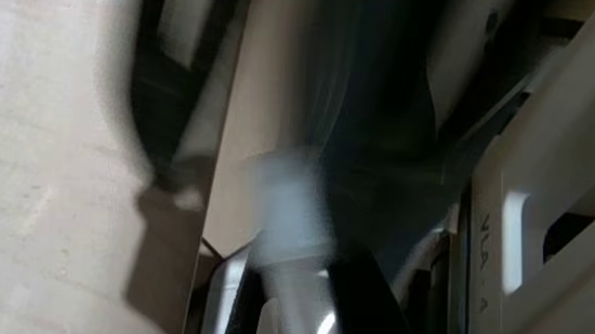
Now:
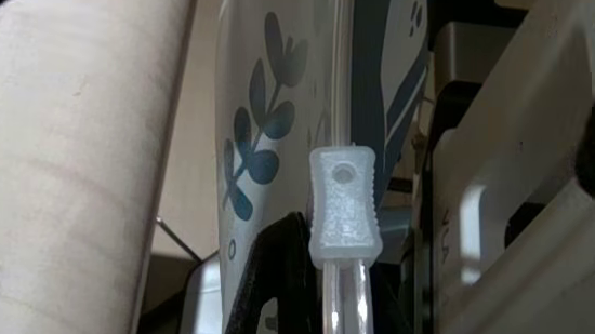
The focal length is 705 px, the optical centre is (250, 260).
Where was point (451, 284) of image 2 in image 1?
[490, 290]
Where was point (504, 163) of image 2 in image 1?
[549, 172]
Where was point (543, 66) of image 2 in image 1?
out of view
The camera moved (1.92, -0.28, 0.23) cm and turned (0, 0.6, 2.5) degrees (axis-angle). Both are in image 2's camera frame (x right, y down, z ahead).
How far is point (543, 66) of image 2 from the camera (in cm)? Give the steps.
Same point in image 1: out of view, so can't triangulate
Depth by eye: about 30.2 cm
